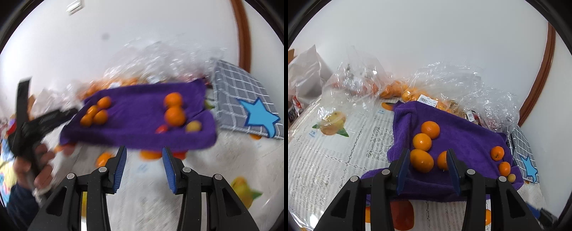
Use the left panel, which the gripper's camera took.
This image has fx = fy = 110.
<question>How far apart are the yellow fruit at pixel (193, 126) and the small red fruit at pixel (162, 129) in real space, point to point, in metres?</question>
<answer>roughly 0.057 metres</answer>
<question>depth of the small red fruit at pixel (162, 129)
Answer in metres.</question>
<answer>roughly 0.191 metres</answer>
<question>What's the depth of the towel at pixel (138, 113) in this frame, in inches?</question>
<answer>roughly 10.7 inches</answer>
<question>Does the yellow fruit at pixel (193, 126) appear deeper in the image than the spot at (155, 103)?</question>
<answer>no</answer>
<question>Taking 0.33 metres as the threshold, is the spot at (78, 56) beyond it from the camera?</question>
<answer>yes</answer>
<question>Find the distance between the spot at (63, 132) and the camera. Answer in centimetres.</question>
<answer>roughly 22.6 centimetres</answer>
